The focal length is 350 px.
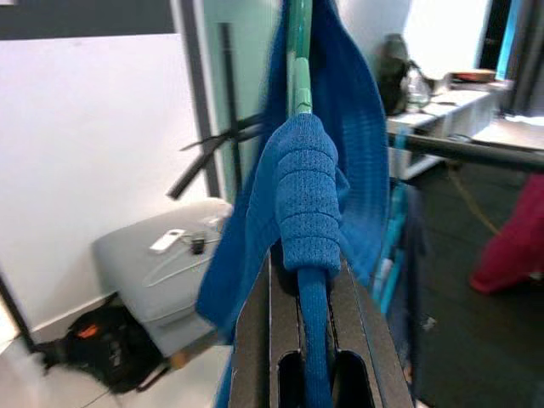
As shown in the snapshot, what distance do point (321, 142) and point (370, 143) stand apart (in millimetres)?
88

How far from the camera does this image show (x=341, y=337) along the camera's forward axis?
68 mm

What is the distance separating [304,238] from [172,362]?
1.16m

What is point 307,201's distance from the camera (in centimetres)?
8.3

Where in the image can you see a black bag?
[102,354]

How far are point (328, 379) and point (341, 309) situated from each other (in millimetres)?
14

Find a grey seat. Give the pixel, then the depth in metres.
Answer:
[161,247], 1.067 metres

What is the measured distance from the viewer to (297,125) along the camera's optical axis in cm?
10.0

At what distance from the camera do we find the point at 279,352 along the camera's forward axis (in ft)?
0.21

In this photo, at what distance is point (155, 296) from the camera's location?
90.2cm

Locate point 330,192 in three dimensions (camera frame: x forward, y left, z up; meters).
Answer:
(0.087, -0.015, 0.002)

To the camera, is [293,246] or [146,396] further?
[146,396]

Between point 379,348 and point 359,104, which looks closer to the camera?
point 379,348

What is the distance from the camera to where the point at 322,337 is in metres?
0.07

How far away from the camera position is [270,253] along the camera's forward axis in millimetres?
85

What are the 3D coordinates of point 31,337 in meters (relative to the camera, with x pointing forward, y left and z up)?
(1.127, 0.798, -0.455)

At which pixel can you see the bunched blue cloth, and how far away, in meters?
(308, 195), 0.084 meters

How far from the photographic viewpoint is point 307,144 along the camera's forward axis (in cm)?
9.4

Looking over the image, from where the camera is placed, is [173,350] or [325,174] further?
[173,350]
